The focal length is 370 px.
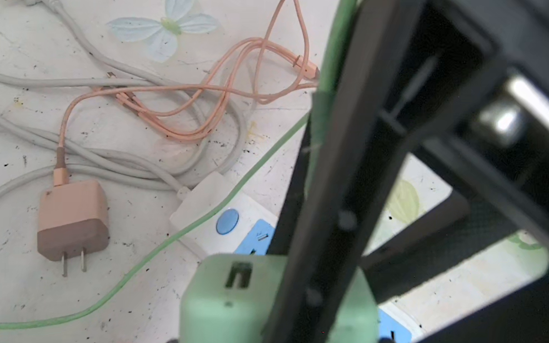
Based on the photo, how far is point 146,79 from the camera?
36.5cm

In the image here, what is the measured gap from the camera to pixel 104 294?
10.80 inches

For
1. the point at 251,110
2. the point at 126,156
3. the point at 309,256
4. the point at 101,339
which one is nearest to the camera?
the point at 309,256

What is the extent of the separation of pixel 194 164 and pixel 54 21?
0.229 m

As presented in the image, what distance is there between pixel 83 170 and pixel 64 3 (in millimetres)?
207

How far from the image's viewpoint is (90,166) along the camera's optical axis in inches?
12.57

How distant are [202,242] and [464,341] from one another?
0.220 meters

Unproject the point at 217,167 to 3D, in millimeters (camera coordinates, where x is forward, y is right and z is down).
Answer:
(319, -48, -4)

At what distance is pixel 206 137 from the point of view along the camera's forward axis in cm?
33.4

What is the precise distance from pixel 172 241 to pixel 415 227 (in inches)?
8.55

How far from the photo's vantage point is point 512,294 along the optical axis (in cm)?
6.5

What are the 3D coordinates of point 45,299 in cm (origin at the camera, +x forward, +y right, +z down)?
(27.1, -16.0, 8.4)

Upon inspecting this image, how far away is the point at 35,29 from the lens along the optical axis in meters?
0.386

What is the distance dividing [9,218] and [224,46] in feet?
0.783

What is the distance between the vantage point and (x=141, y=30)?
0.394 m

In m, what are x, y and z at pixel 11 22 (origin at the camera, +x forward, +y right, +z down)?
(0.389, -0.274, -0.146)

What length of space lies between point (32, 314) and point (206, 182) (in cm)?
14.3

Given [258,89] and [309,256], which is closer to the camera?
[309,256]

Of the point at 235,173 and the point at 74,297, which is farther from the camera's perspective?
the point at 235,173

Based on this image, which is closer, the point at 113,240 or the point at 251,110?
the point at 113,240

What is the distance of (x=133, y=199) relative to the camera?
12.14 inches

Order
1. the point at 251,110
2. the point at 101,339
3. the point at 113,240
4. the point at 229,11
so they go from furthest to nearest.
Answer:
1. the point at 229,11
2. the point at 251,110
3. the point at 113,240
4. the point at 101,339

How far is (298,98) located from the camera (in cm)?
36.5
